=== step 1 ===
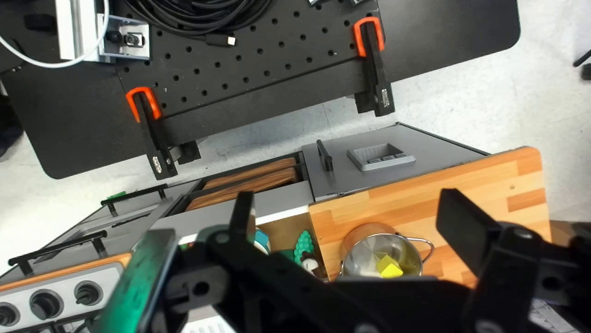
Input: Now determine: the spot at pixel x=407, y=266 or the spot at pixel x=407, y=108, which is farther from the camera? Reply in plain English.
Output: It would be the spot at pixel x=407, y=108.
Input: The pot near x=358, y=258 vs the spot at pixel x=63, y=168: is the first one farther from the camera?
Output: Yes
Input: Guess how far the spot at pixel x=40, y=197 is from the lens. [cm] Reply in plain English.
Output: Depth: 119.6 cm.
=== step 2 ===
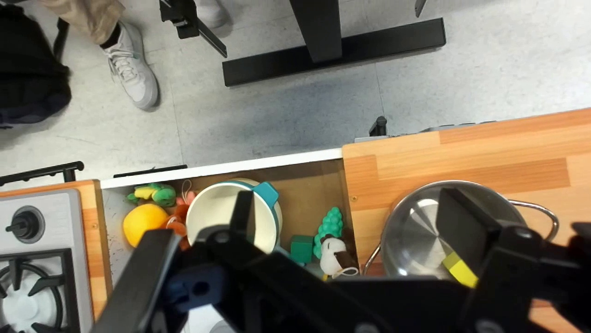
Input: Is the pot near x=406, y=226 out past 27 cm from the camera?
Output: Yes
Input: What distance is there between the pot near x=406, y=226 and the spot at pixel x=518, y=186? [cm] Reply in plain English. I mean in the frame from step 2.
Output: Estimated: 13.2 cm.
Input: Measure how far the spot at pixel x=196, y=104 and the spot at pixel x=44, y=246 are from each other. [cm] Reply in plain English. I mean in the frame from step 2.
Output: They're about 67.9 cm apart.
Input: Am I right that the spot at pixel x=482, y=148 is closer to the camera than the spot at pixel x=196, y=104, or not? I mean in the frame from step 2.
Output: Yes
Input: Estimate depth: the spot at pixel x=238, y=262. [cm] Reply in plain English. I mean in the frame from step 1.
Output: 10.4 cm or so.
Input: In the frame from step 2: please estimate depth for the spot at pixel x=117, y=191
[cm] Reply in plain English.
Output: It's about 49.0 cm away.
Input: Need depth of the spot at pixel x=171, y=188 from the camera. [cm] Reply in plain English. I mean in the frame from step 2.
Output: Roughly 50.4 cm from the viewpoint.
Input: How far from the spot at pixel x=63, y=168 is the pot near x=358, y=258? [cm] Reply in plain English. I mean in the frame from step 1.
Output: My estimate is 45.7 cm.
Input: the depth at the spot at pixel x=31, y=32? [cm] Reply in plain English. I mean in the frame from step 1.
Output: Roughly 40.0 cm.
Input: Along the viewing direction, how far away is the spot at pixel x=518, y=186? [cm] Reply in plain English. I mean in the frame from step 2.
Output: 37.1 cm.
